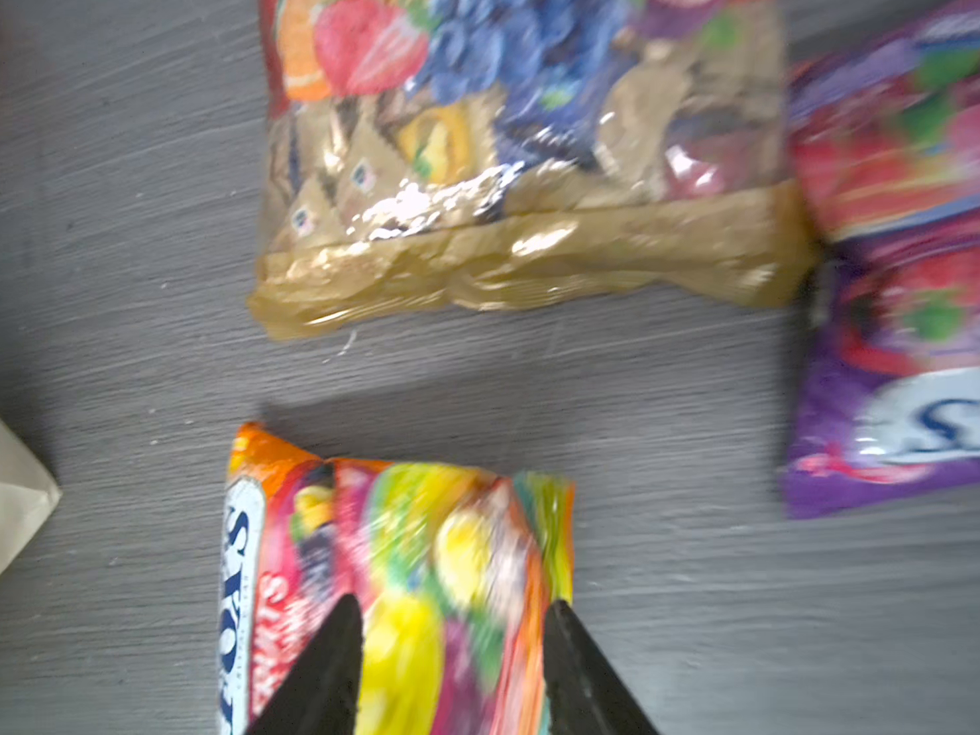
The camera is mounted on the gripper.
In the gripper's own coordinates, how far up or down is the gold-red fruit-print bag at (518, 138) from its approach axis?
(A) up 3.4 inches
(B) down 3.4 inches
A
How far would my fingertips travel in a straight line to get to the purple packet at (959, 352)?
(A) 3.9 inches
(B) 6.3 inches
B
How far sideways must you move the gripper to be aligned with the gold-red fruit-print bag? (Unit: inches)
Right 0.7 inches
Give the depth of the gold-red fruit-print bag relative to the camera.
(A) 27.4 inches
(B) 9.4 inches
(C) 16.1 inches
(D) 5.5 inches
D
